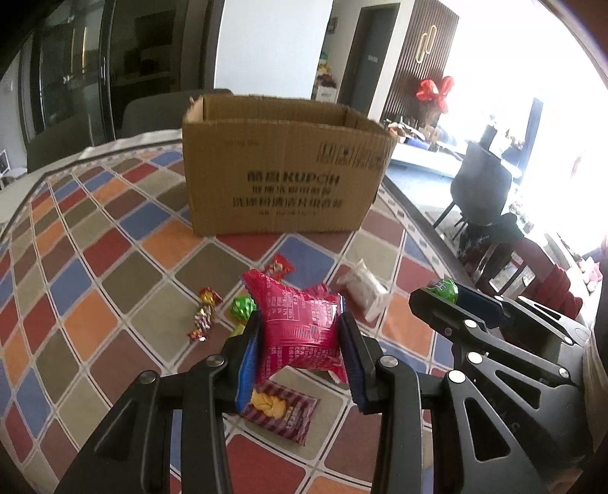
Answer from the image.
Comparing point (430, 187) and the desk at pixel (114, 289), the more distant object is point (430, 187).
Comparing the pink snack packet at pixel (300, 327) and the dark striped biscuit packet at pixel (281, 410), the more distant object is the dark striped biscuit packet.
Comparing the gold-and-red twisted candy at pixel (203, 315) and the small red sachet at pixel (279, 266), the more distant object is the small red sachet.
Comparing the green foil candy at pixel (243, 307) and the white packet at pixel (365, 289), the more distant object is the white packet.
